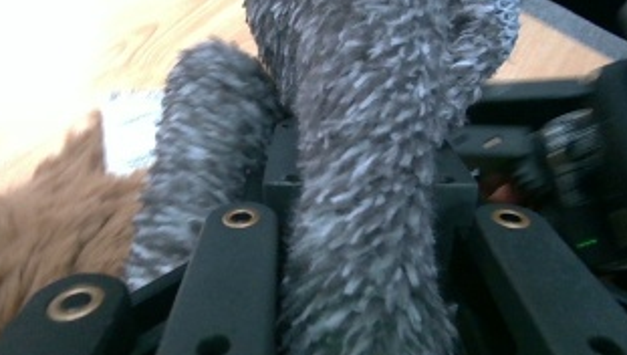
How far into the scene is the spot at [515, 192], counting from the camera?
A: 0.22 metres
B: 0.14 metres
B
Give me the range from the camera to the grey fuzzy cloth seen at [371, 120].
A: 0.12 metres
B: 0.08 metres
B
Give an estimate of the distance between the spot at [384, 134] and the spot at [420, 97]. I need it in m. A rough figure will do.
0.01 metres
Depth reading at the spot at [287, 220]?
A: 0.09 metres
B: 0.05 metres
A
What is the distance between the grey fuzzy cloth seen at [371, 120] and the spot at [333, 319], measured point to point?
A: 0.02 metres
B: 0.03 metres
B
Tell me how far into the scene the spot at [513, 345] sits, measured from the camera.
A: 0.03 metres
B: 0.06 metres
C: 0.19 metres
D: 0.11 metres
B
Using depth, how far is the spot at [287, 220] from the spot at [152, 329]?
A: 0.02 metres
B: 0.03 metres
B
